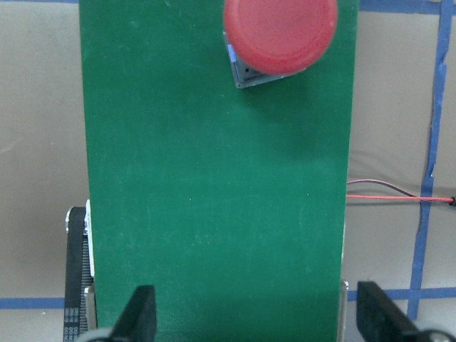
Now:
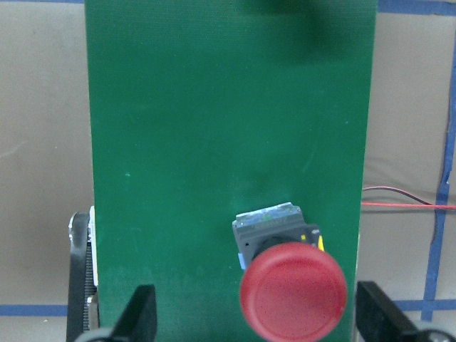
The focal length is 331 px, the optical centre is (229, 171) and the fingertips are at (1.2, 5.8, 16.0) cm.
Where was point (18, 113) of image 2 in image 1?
[14, 110]
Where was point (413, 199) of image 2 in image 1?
[398, 191]
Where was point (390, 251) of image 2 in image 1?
[376, 242]
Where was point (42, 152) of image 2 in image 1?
[38, 148]
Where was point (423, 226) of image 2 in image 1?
[408, 218]
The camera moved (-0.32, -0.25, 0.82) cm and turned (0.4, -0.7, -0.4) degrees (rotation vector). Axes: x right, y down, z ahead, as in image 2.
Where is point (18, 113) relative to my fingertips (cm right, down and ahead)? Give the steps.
Match in image 1: (14, 110)
Lens distortion: small
Corrected for the turn = (14, 110) rotated by (-0.4, 0.7, 0.4) degrees = (20, 111)
Parallax in x = 20 − 18 = 2 px, too small to triangulate
Estimated depth ≈ 24.1 cm
Right of the camera = (x − centre x) × depth / focal length = (18 − 229) × 24.1 / 331 = -15.4 cm
Down from the camera = (y − centre y) × depth / focal length = (113 − 171) × 24.1 / 331 = -4.2 cm
Offset = (right, down, depth) − fingertips = (-15.4, -4.2, 24.1) − (1.2, 5.8, 16.0) = (-16.6, -10.0, 8.1) cm
Between the fingers? no
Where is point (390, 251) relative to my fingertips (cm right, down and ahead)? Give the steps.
Match in image 1: (376, 242)
Lens distortion: small
Corrected for the turn = (376, 242) rotated by (-0.4, 0.7, 0.4) degrees = (381, 246)
Parallax in x = 381 − 390 = -9 px, too small to triangulate
Estimated depth ≈ 27.1 cm
Right of the camera = (x − centre x) × depth / focal length = (390 − 229) × 27.1 / 331 = 13.2 cm
Down from the camera = (y − centre y) × depth / focal length = (251 − 171) × 27.1 / 331 = 6.5 cm
Offset = (right, down, depth) − fingertips = (13.2, 6.5, 27.1) − (1.2, 5.8, 16.0) = (12.0, 0.7, 11.1) cm
Between the fingers? no
